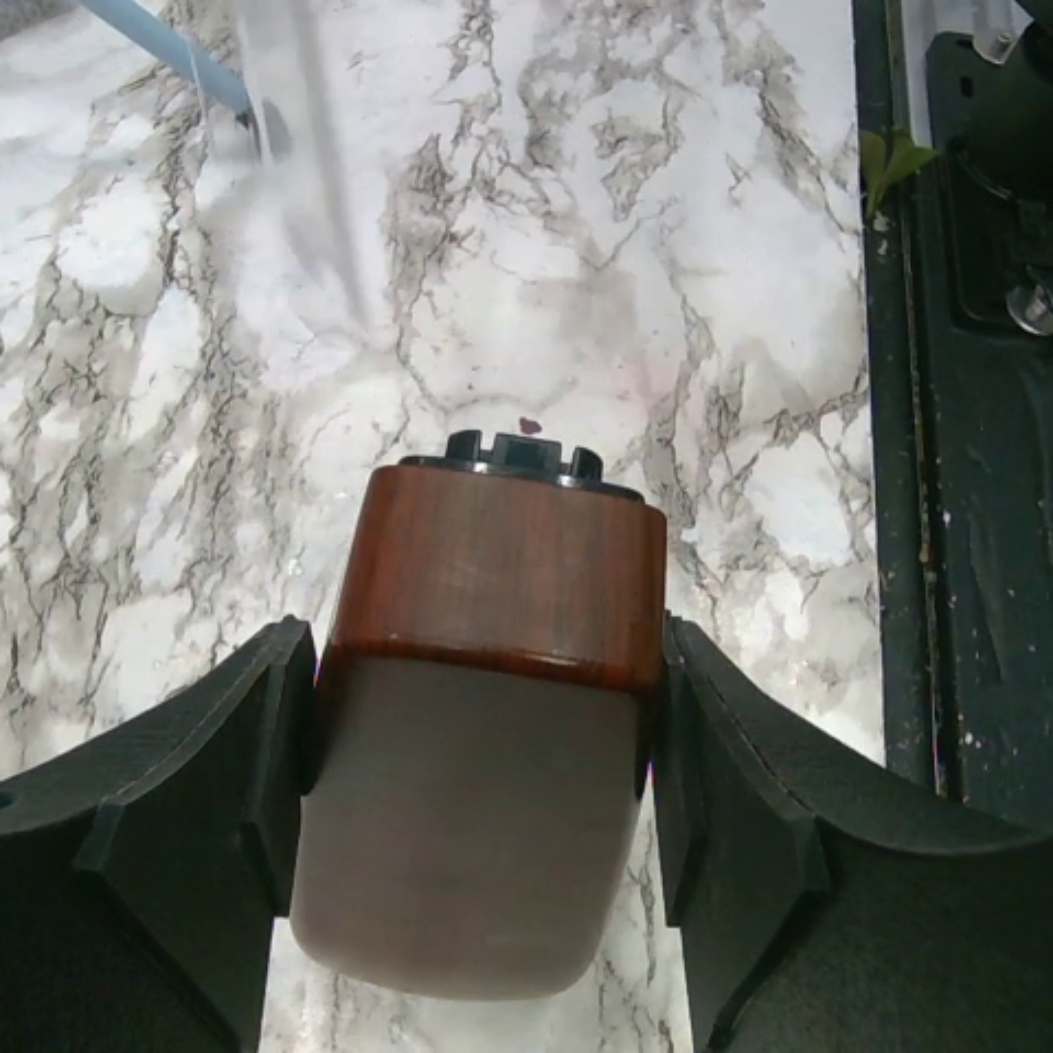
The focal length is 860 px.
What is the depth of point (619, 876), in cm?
12.5
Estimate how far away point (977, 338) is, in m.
0.377
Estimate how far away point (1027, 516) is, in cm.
34.0
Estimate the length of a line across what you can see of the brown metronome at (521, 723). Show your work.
Real size ≈ 4.2 cm
Edges: (321, 690), (648, 744)
Size in pixels = √((648 - 321)² + (744 - 690)²) = 331 px
